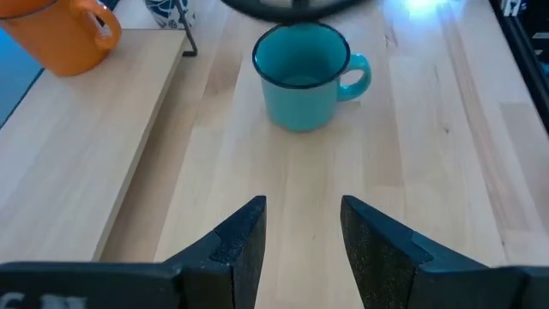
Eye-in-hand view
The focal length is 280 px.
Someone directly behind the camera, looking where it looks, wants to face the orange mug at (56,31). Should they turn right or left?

left

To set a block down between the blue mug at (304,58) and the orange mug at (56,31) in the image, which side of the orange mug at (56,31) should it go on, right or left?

right

